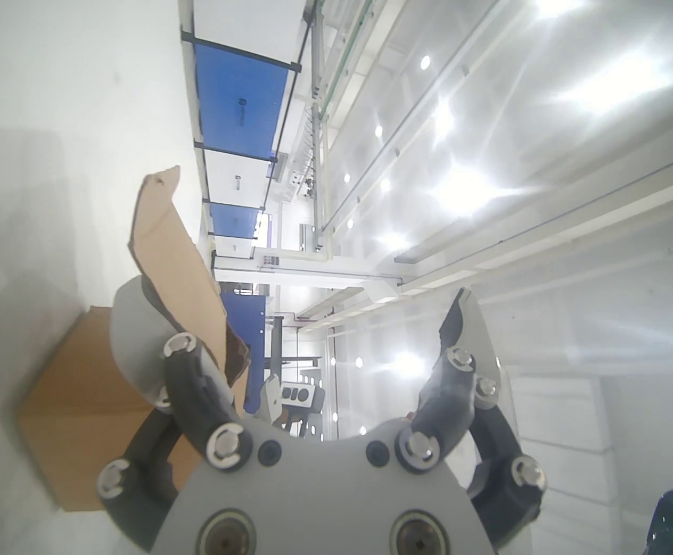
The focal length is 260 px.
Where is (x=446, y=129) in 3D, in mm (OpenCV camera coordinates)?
(1886, -2535, 4320)

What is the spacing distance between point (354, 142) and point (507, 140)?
10.847 ft

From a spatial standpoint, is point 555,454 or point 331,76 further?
point 331,76

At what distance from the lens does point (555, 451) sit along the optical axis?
3.951 m

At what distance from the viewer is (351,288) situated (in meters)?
7.376

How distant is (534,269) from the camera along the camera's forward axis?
454.0cm

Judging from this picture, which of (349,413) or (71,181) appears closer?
(71,181)

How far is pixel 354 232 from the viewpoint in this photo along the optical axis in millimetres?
6779

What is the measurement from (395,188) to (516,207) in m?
2.250

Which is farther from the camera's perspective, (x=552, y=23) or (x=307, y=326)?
(x=307, y=326)

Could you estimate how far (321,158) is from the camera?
22.125 feet

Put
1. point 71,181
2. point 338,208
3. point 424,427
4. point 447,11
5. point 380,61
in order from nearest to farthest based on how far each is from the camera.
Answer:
point 424,427
point 71,181
point 447,11
point 380,61
point 338,208

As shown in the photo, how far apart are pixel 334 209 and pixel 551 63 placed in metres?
4.884

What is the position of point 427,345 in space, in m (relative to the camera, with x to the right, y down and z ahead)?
(2.137, 1.604, 6.040)

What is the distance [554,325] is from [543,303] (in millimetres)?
408

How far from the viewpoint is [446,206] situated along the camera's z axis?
4.862 m

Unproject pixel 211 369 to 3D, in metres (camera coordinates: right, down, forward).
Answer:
(-0.042, 0.031, 0.083)

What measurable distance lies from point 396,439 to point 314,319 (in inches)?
333.83

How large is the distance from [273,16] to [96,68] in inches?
116.35

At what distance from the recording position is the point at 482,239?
483.2 cm

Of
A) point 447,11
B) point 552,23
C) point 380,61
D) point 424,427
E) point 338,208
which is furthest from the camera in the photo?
point 338,208

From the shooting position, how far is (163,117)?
10.91 inches

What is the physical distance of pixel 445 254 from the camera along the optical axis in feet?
17.564
